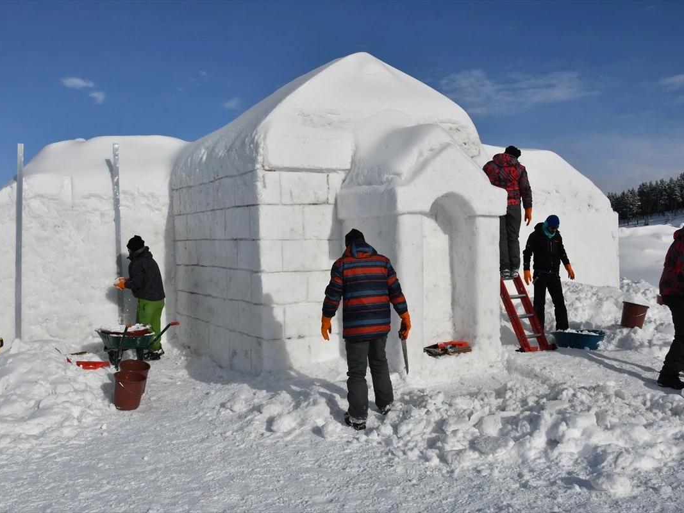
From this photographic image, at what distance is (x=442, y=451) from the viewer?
4.19m

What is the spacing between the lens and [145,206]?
8.81 m

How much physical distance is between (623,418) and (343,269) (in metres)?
2.49

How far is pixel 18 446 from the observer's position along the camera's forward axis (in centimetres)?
480

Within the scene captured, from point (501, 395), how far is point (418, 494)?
2.00m

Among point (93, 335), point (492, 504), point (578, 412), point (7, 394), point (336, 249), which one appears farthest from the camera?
point (93, 335)

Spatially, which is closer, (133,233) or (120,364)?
(120,364)

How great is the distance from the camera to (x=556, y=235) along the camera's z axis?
25.3 ft

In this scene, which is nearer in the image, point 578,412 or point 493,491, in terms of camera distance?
point 493,491

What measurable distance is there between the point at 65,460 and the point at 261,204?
10.1 feet

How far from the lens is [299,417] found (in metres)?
4.99

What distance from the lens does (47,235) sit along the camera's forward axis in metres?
8.23

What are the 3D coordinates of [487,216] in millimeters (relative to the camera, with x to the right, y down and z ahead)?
(1610, -444, 6477)

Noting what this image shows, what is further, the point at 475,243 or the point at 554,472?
the point at 475,243

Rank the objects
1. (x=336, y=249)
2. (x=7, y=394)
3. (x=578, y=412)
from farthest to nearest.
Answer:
(x=336, y=249)
(x=7, y=394)
(x=578, y=412)

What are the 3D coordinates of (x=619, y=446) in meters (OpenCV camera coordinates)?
(1.90, 1.30, 4.00)

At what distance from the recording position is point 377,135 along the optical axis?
690cm

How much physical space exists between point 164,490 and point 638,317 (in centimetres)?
633

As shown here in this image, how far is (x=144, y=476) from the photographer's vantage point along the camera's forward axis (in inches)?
164

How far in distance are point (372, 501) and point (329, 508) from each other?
269mm

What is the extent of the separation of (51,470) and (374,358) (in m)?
2.59

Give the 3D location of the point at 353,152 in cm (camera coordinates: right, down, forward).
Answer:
(14, -121, 688)

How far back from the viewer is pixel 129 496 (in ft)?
12.5
